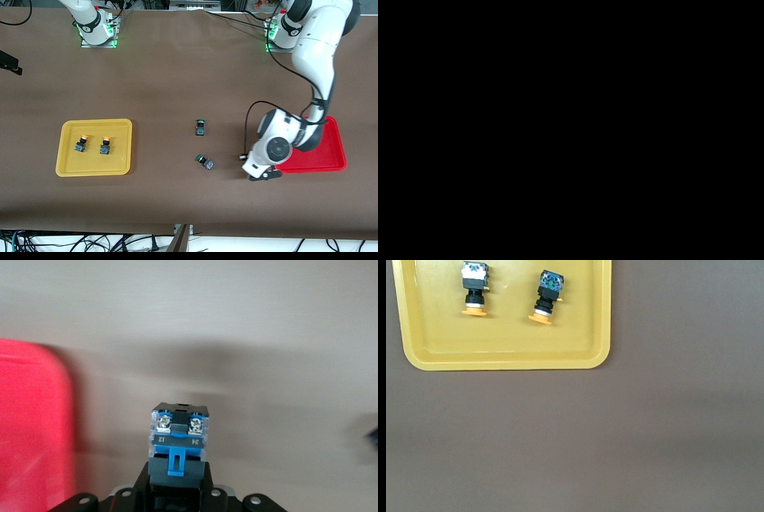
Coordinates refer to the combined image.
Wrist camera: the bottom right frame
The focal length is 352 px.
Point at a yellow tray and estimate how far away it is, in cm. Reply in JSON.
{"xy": [500, 362], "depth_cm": 57.5}
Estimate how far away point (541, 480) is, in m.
0.650
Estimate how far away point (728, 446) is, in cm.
62.5
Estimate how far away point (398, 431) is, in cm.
63.2
